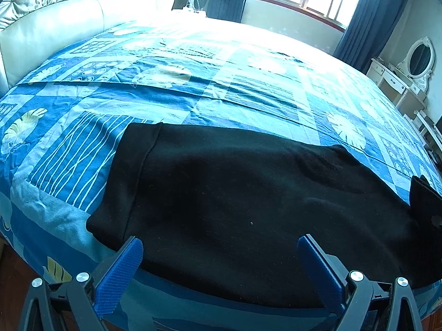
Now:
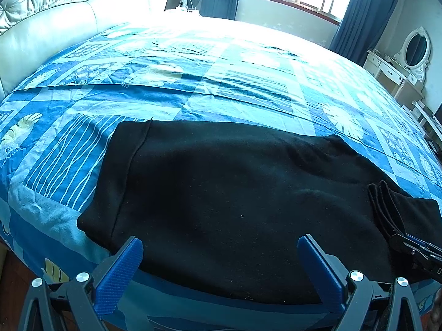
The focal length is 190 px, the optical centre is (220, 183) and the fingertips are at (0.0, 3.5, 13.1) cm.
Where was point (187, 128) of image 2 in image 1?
[199, 134]
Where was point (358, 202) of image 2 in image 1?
[361, 212]
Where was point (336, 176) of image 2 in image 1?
[341, 186]
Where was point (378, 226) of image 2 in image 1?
[380, 237]
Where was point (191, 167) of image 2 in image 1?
[204, 173]
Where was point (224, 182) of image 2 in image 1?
[236, 190]
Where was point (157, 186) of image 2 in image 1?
[169, 190]
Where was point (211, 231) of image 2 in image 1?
[223, 237]
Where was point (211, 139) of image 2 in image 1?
[222, 145]
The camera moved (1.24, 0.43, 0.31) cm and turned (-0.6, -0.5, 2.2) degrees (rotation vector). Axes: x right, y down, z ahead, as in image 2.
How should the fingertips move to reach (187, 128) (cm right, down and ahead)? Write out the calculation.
Same point in image 1: (199, 134)
Lens distortion: small
Without the rotation = (199, 134) rotated by (0.6, 0.5, -2.2) degrees = (199, 133)
Parallax in x = 199 - 187 = 12 px
Pixels from centre = 199 - 220 = -21 px
Depth = (focal length * move right - pixels from centre * move ahead) / parallax = (190 * 1.24 - (-21) * 0.31) / 12 = (235.6 - (-6.51)) / 12 = 242.11 / 12 = 20.2 cm
Right of the camera ~ -3.6 cm
Down from the camera ~ -6.0 cm
Offset = (right, down, depth) - fingertips = (-3.6, -6.0, 20.2) - (0.0, 3.5, 13.1) = (-3.6, -9.5, 7.1) cm
If I closed now, would that point be between the fingertips? no
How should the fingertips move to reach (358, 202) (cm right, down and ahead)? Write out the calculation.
Same point in image 1: (361, 212)
Lens distortion: too large to triangulate
Estimated depth ~ 19.6 cm
Right of the camera ~ 17.8 cm
Down from the camera ~ 2.5 cm
Offset = (right, down, depth) - fingertips = (17.8, 2.5, 19.6) - (0.0, 3.5, 13.1) = (17.8, -1.0, 6.5) cm
If I closed now, would that point be between the fingertips? no
